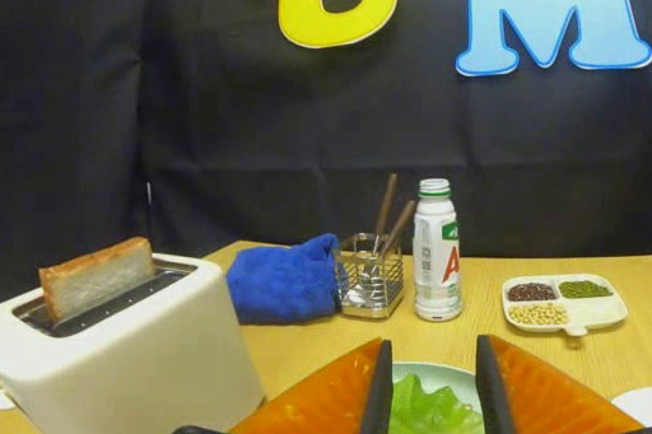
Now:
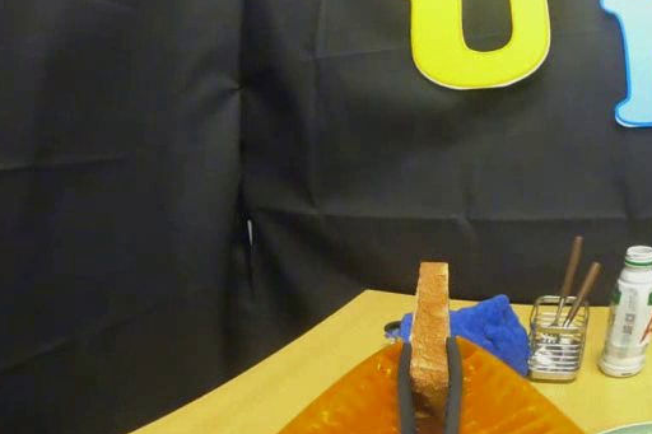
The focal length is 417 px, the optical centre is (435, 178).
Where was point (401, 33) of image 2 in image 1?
[272, 1]
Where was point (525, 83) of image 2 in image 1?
[373, 40]
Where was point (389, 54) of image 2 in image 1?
[261, 21]
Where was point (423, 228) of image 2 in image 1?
[283, 178]
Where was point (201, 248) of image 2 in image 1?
[103, 206]
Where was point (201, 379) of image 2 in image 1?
hidden
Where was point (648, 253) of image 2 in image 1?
[441, 184]
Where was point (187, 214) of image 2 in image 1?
[90, 174]
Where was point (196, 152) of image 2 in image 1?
[99, 117]
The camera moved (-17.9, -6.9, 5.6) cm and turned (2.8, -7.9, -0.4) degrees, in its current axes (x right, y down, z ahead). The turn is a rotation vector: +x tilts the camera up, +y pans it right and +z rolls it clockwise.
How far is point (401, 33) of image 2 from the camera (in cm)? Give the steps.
Same point in image 1: (272, 1)
Lens distortion: too large to triangulate
Depth ≈ 81.5 cm
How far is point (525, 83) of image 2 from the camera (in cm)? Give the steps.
Same point in image 1: (373, 40)
Lens distortion: too large to triangulate
Depth ≈ 73.7 cm
